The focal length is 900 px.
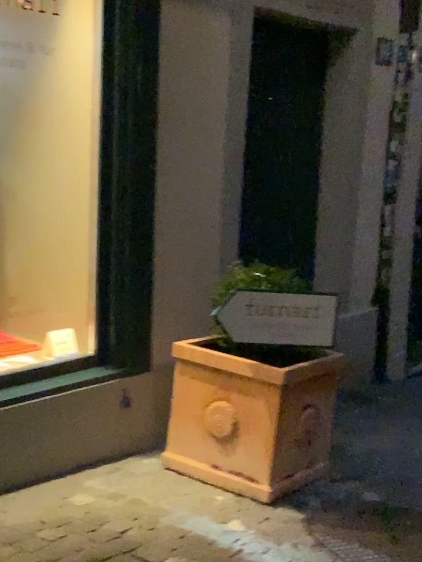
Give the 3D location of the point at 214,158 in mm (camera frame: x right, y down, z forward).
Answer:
(17, -604, 4440)

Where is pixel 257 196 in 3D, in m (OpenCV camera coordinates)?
(0.25, -0.47, 4.97)

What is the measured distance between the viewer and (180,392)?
3.90 metres

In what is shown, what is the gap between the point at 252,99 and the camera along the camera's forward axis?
4.75m

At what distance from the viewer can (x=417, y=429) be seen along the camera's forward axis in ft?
16.1

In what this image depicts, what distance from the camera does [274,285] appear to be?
3.77 metres

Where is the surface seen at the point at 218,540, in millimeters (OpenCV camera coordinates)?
(27, 925, 3222)

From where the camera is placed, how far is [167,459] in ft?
12.9

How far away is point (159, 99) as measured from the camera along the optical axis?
4085 mm

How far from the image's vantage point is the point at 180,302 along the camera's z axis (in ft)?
14.4

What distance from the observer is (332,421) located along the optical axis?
4.96 meters

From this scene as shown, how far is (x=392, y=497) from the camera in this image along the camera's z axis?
12.6 ft

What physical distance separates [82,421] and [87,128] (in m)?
1.26
